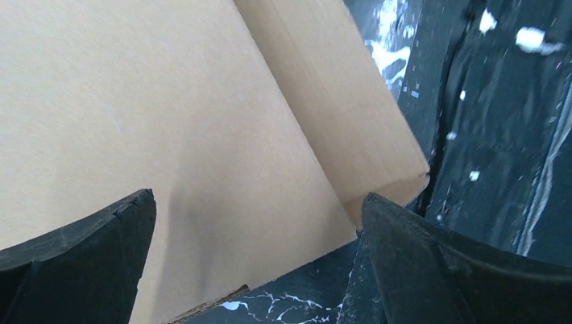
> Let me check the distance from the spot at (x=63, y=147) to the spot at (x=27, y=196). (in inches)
roughly 1.3 in
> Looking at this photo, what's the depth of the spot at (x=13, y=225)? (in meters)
roughly 0.170 m
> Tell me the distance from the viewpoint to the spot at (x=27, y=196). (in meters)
roughly 0.169 m
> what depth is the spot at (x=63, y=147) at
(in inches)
roughly 6.5 in
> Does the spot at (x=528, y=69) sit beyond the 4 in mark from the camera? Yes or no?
yes
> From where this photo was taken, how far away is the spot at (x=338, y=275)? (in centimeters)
roughly 24.0 cm
